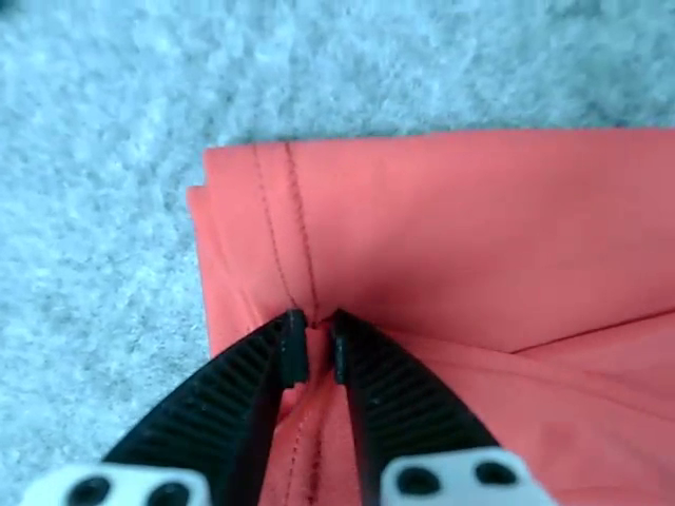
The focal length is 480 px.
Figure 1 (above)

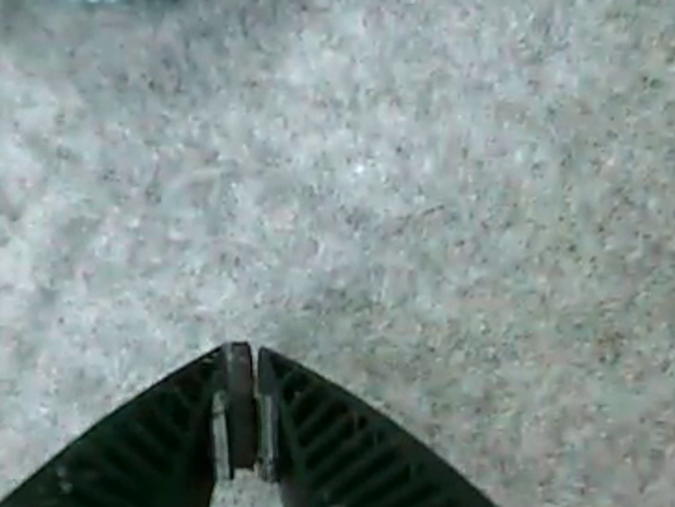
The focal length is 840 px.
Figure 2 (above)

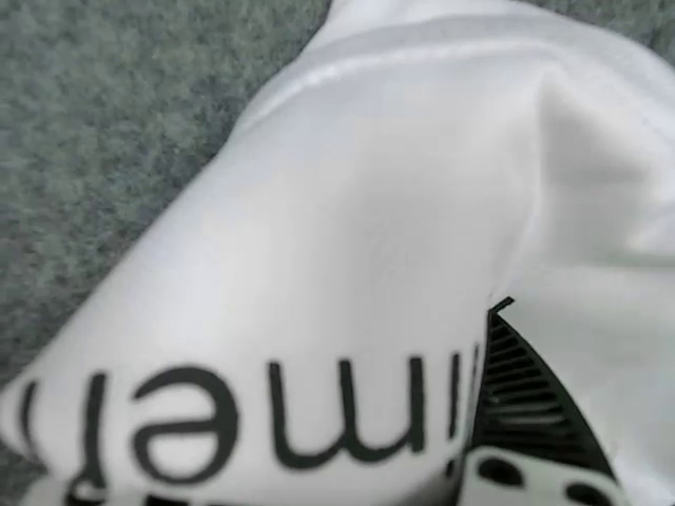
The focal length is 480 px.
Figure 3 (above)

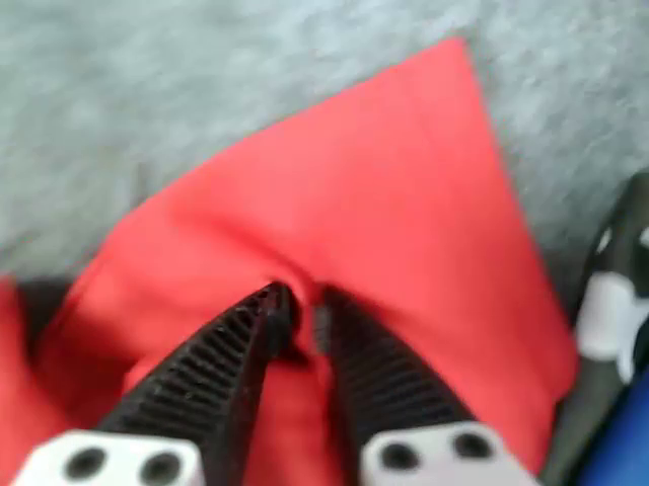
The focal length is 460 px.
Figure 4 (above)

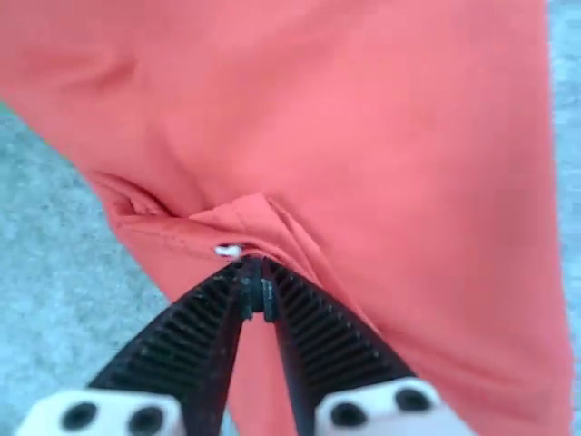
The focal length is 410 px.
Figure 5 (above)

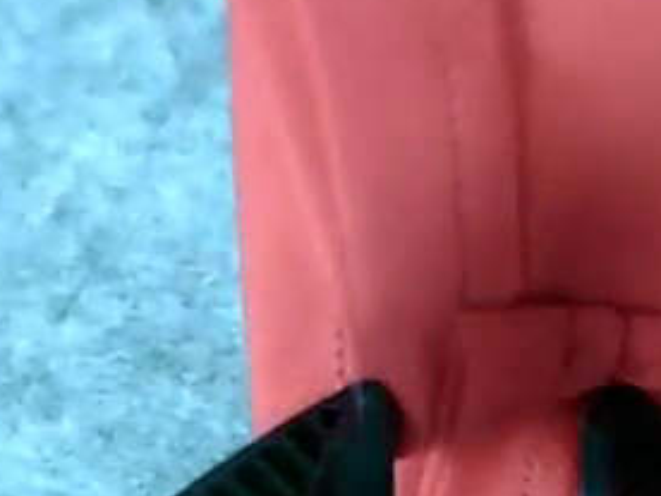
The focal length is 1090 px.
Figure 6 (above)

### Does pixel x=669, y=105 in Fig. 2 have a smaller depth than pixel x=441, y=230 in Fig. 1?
no

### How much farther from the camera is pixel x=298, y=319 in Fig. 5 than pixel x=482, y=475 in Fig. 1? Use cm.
2.8

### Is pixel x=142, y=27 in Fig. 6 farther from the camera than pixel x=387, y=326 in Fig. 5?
no

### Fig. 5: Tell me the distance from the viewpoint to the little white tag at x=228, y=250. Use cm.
13.8

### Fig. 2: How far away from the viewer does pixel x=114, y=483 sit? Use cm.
9.7

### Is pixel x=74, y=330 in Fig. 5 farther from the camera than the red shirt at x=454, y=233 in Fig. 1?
yes

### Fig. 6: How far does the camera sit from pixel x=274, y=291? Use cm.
11.7

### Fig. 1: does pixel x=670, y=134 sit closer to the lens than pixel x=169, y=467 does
no

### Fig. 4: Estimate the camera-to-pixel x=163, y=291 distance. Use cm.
12.2

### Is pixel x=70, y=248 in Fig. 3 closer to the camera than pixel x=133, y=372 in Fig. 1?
yes

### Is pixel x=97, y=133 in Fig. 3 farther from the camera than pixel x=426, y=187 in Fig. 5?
no

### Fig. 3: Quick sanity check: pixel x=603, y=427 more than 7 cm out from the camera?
yes

